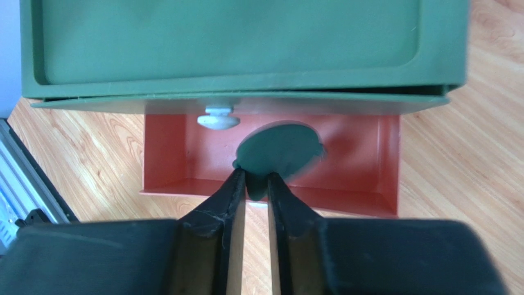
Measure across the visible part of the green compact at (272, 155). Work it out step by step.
True size ≈ 4.1 cm
Endpoints: (246, 172), (313, 130)
Size in pixels = √((313 - 246)² + (172 - 130)²) = 79 px
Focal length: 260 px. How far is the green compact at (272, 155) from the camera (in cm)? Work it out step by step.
Depth = focal length × true size / size in pixels = 260 × 4.1 / 79 = 13.5 cm
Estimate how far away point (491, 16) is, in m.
0.245
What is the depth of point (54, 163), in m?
0.436
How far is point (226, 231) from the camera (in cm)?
6.9
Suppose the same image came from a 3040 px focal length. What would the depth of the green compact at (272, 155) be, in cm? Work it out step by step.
Depth = focal length × true size / size in pixels = 3040 × 4.1 / 79 = 157.8 cm
